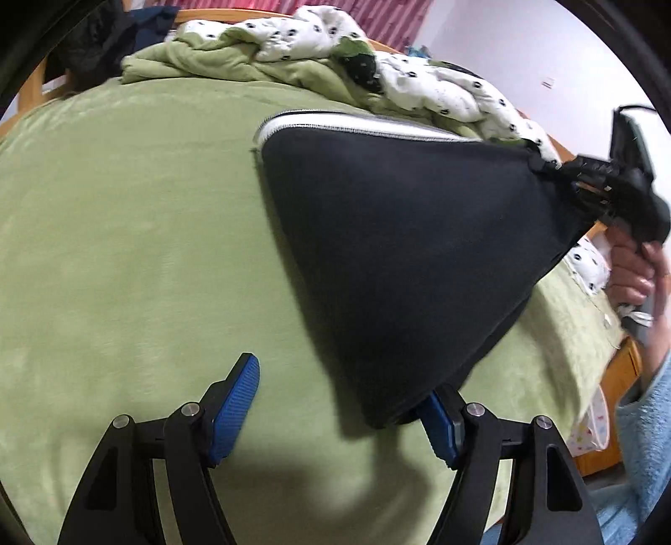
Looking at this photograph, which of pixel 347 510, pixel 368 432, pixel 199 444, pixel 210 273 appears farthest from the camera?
pixel 210 273

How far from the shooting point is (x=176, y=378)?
0.113 m

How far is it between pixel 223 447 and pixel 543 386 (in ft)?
1.081

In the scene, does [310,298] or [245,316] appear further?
[310,298]

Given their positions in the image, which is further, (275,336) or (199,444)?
(275,336)

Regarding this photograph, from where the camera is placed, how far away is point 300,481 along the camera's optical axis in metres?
0.106

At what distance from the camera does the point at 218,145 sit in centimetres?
25.4

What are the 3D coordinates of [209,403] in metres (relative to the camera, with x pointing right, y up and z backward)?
(-0.043, -0.039, -0.078)

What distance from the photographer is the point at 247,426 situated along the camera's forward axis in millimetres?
115

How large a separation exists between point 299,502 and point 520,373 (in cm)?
24.8

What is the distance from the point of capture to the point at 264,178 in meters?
0.235

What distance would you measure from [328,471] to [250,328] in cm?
9.3

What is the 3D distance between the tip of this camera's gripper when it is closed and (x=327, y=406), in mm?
31

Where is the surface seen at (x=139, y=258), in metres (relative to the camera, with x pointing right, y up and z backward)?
(-0.134, 0.023, -0.142)

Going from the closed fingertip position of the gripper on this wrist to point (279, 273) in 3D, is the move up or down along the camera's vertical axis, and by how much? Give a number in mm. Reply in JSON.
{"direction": "up", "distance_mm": 47}

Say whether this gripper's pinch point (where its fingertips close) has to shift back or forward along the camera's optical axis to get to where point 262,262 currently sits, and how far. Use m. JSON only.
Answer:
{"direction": "forward", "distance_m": 0.045}

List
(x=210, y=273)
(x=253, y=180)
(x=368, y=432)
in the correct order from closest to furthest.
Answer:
1. (x=368, y=432)
2. (x=210, y=273)
3. (x=253, y=180)

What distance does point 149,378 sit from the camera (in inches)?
4.19

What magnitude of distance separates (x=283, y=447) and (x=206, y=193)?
0.669 feet

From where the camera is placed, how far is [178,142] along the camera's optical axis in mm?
237

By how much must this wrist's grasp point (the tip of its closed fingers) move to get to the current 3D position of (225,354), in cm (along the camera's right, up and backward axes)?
(-5.9, 0.0, -0.1)

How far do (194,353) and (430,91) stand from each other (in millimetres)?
731

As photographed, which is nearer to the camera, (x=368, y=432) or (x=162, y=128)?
(x=368, y=432)

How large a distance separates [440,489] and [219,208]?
10.52 inches

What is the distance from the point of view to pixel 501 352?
21.8 centimetres

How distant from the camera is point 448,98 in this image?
0.490 metres

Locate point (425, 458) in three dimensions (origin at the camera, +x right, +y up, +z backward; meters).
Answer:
(0.060, -0.108, -0.134)
